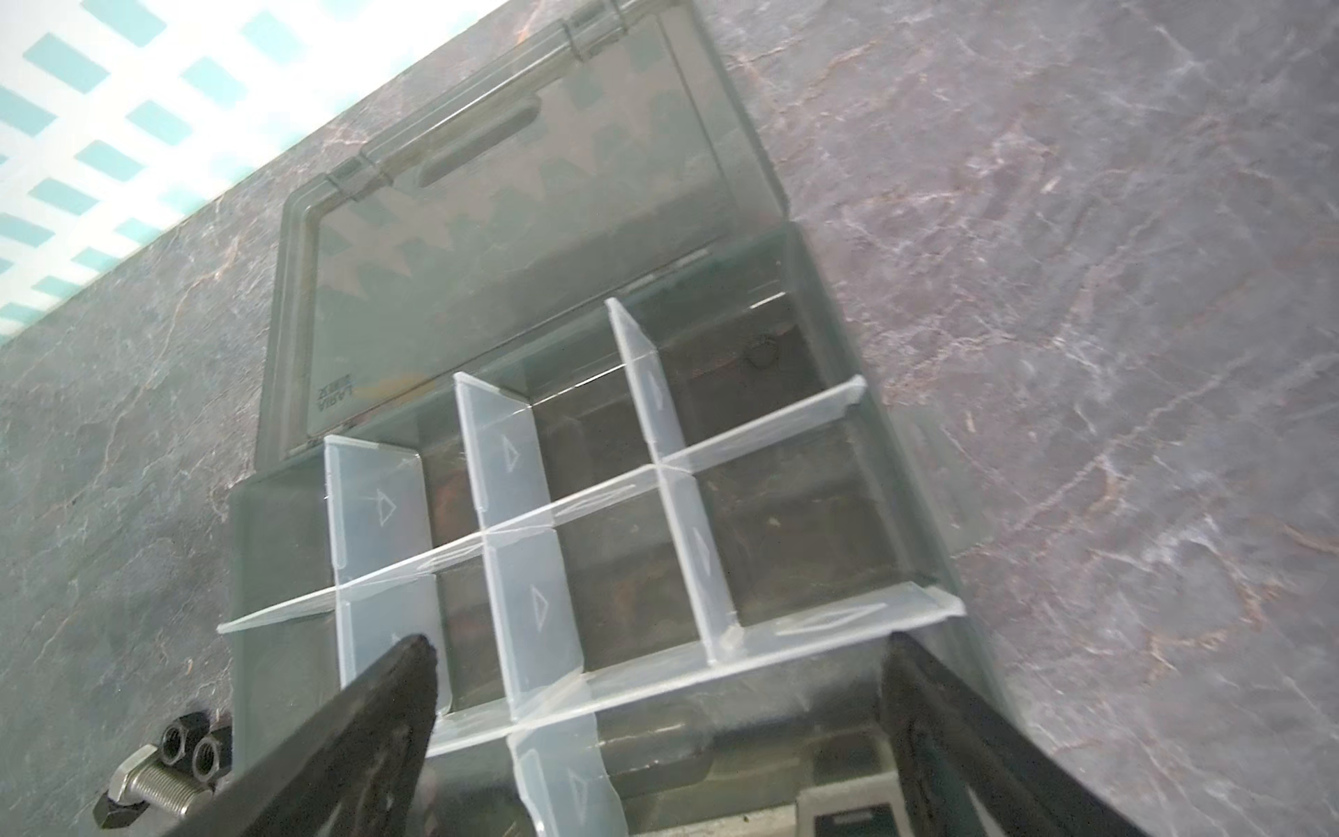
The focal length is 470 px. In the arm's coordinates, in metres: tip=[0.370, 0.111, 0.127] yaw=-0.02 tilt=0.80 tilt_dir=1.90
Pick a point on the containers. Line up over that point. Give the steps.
Containers: pixel (631, 579)
Where the gripper would land: (716, 621)
Offset right in the image ≈ -0.050 m
Offset up in the image ≈ 0.008 m
Image right, in the arm's axes = (cos(yaw), sin(yaw)) = (cos(-0.02), sin(-0.02)) = (1.000, -0.020)
Image up, in the arm's axes = (-sin(yaw), cos(yaw)) = (0.020, 1.000)
Move = offset right · image right + offset up · image up = -0.050 · (1.000, -0.020) + 0.008 · (0.020, 1.000) = (-0.050, 0.009) m
Target = tip + move = (0.370, 0.111) + (-0.050, 0.009) = (0.320, 0.120) m
Length of the move = √((-0.050)² + 0.009²) = 0.051 m
Lined up to begin with (within 0.02 m)? 0.051 ≥ 0.02, so no
